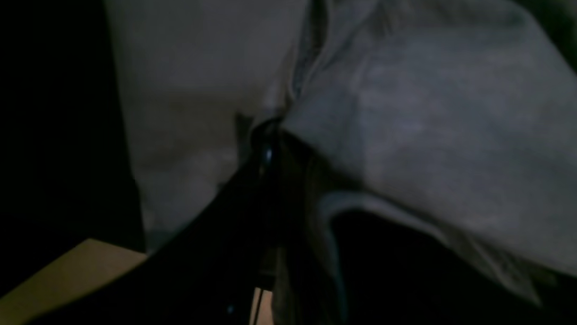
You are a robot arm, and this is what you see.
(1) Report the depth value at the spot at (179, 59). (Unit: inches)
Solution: 6.0in.
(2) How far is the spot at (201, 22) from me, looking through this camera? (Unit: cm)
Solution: 14.4cm.
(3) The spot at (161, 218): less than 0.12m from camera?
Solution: No.
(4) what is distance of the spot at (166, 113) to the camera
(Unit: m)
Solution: 0.161m.
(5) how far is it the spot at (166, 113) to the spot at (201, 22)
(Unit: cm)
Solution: 5.0cm.
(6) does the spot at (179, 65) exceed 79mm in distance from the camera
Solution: Yes.
